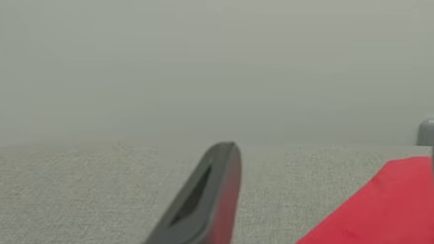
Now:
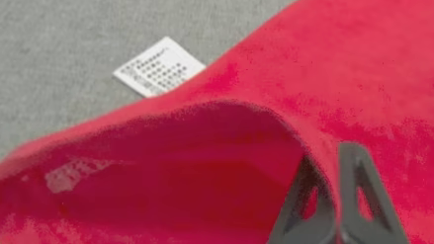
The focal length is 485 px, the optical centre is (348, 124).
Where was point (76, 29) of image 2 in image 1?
out of view
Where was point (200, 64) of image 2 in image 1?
out of view
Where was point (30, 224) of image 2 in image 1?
out of view
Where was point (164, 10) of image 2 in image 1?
out of view
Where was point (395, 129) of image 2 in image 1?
out of view
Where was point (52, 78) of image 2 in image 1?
out of view
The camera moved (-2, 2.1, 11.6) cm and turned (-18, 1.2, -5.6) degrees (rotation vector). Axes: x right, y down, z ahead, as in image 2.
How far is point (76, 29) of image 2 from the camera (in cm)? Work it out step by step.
In image 1: out of view, so can't triangulate
Depth ≈ 19.4 cm
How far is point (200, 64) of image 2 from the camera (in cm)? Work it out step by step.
In image 1: out of view, so can't triangulate
Depth ≈ 18.7 cm
